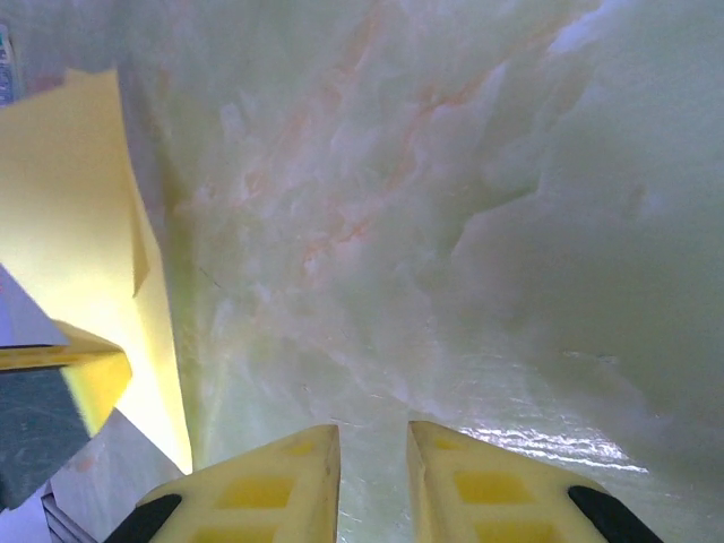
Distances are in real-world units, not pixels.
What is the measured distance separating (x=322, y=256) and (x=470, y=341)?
5.7cm

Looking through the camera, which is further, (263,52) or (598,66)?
(263,52)

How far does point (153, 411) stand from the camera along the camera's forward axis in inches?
9.04

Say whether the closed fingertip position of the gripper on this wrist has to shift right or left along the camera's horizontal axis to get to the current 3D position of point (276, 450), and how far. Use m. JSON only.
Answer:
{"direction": "left", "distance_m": 0.017}

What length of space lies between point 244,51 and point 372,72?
6.1 centimetres

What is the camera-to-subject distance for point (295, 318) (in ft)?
0.529

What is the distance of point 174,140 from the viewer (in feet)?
0.651

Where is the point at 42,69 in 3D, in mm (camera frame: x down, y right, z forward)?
(-141, -225, 304)

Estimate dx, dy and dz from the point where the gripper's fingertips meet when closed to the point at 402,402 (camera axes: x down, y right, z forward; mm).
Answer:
(3, 9, 41)

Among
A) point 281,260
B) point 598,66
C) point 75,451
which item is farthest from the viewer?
point 75,451

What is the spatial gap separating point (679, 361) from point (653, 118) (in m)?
0.046

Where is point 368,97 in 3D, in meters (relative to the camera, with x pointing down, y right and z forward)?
(-0.049, 0.001, 0.122)

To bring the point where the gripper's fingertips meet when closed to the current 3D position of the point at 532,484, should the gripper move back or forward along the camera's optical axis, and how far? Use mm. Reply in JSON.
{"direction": "back", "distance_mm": 28}

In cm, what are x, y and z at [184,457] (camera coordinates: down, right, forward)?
(10.3, -10.1, 24.4)

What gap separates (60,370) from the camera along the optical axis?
181mm

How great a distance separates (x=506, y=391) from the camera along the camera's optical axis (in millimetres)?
110

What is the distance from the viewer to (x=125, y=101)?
0.742ft

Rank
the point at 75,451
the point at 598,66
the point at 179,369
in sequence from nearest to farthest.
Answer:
the point at 598,66, the point at 75,451, the point at 179,369

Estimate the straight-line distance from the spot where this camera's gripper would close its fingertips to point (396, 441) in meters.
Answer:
0.049

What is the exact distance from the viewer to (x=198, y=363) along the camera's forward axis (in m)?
0.221

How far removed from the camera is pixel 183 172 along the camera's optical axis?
0.198 metres

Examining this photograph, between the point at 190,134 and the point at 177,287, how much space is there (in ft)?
0.257

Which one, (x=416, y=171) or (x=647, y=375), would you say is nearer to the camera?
(x=647, y=375)

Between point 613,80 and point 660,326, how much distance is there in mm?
48

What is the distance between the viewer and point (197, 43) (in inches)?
6.82

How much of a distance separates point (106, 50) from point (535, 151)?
0.238 m
